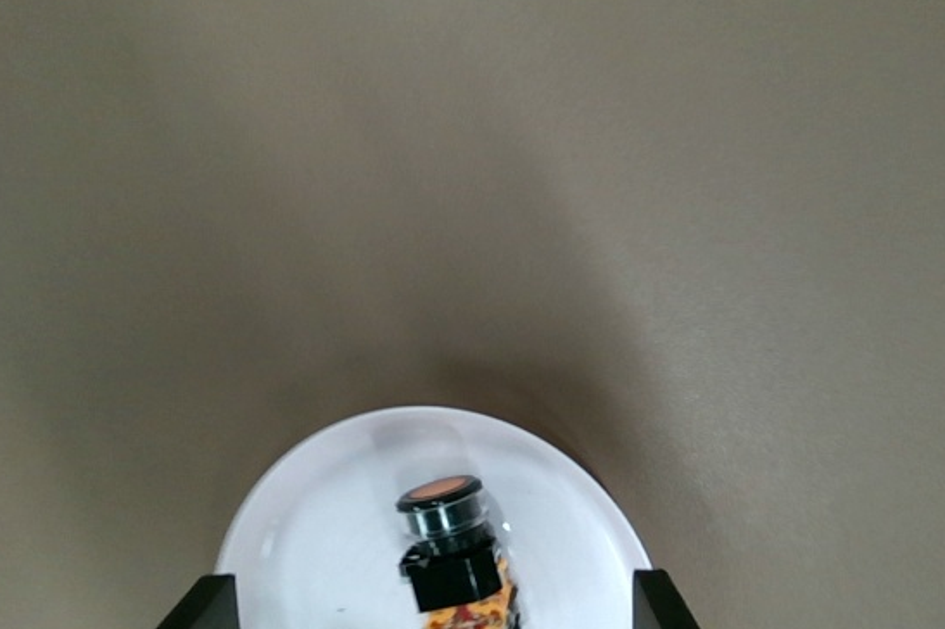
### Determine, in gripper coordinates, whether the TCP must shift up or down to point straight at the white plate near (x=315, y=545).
down

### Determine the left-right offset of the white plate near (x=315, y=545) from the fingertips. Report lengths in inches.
2.3 in to the left

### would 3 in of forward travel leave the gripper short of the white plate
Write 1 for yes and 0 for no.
1

